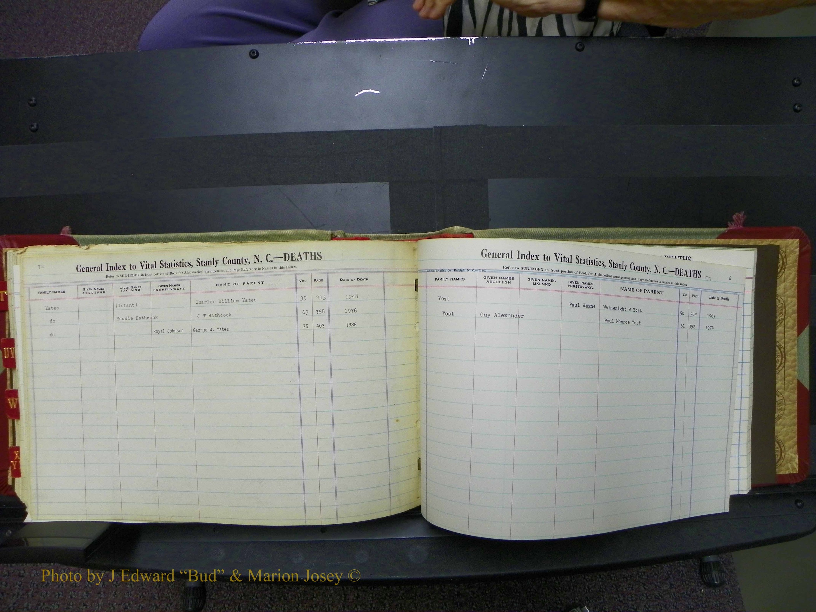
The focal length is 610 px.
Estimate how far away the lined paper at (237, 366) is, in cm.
50.8
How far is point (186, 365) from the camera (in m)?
0.487
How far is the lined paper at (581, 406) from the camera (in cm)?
50.0
